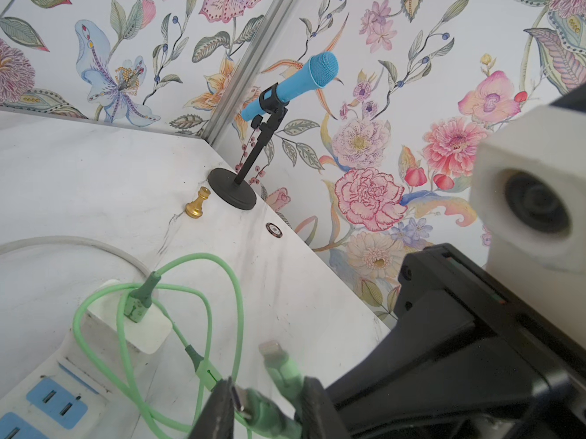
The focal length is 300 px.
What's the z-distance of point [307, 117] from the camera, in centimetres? 72.7 centimetres
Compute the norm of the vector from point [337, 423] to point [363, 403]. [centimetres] 3.7 centimetres
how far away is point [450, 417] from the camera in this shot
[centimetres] 9.8 centimetres
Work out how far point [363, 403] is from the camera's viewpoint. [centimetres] 10.5 centimetres
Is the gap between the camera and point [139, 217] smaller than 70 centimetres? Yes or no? yes
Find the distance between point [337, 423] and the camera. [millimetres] 73 millimetres
